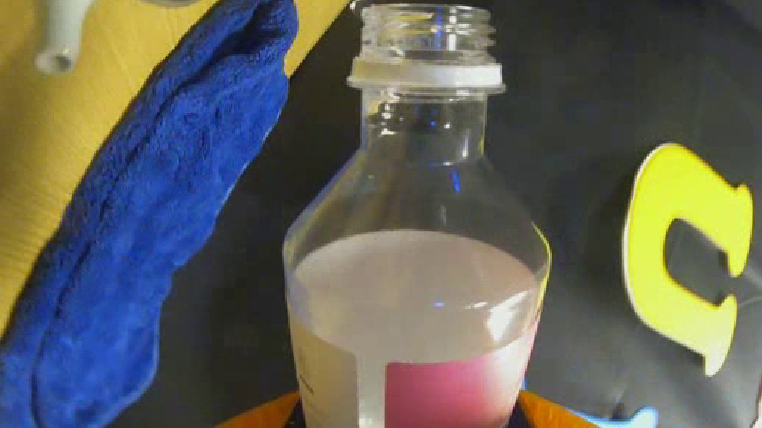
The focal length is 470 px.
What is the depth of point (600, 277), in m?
0.559
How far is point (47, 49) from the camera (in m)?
0.067
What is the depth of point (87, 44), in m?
0.151
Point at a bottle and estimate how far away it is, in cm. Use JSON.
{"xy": [417, 250], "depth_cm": 8.1}
